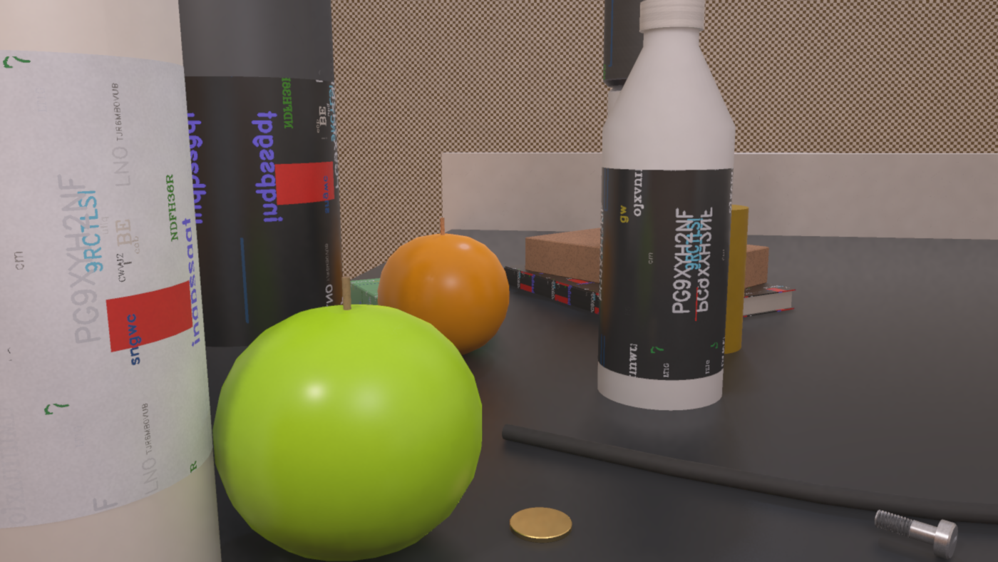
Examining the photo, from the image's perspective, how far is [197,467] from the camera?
22.0 centimetres

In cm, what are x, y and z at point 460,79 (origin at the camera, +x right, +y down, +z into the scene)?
(-13.6, -70.7, 275.7)

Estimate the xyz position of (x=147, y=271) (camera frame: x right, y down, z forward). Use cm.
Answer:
(-8.8, -0.2, 19.7)

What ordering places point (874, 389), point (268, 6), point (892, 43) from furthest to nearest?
point (892, 43) > point (874, 389) > point (268, 6)

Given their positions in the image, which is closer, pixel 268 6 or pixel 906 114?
pixel 268 6

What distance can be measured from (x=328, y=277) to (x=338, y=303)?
17 millimetres

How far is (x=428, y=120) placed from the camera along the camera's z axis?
2804mm

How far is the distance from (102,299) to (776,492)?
23.1 cm

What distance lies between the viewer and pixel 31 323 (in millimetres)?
181

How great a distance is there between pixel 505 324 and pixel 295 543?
333 mm

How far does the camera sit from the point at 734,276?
46.6 centimetres

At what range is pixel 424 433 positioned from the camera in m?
0.221

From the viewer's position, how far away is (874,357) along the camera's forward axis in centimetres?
46.4

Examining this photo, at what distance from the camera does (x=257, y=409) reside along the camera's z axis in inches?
8.60

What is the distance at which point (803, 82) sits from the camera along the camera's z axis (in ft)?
8.403

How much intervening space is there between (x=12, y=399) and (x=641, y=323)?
26.4 cm

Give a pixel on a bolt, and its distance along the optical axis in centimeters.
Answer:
(922, 532), 24.9 centimeters

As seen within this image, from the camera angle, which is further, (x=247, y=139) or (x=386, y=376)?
(x=247, y=139)
